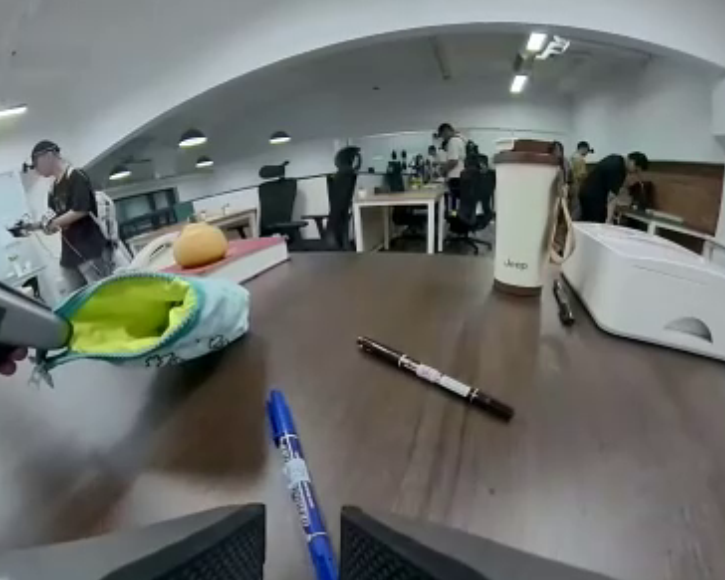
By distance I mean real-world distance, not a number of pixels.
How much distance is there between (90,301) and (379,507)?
22.3 centimetres

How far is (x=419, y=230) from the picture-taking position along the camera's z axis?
14.461 feet

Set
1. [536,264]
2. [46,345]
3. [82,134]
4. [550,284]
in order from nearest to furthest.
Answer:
[46,345]
[536,264]
[550,284]
[82,134]

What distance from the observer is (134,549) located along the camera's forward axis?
43mm

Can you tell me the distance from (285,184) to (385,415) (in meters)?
2.97

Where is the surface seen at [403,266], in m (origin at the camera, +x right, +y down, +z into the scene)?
(0.072, -0.043, 0.543)

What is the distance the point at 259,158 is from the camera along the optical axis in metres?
5.26

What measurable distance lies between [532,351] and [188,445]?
0.29 m

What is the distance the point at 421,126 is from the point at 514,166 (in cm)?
578.1

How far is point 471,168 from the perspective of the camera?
11.950 feet

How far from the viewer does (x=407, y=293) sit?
41.1 cm

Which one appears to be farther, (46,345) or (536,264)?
(536,264)

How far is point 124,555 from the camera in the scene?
39 mm

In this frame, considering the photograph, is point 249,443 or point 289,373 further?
point 289,373

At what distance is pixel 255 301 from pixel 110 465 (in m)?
0.30

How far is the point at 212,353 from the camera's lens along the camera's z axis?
10.84 inches

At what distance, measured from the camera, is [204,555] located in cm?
5.3

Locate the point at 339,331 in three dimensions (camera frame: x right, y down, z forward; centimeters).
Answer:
(-2.3, 4.3, 31.1)

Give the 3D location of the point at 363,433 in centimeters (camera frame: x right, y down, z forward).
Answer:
(0.3, 8.8, 17.2)

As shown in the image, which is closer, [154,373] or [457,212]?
[154,373]

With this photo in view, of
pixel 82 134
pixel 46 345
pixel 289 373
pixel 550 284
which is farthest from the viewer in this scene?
pixel 82 134

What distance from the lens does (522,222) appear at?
37.0 cm

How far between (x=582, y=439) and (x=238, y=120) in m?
6.17
